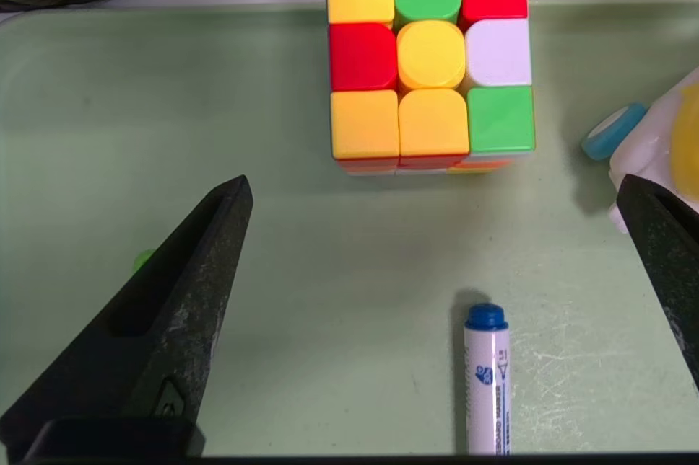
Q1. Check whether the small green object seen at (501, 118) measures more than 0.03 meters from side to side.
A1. nope

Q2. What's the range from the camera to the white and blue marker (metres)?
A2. 0.163 meters

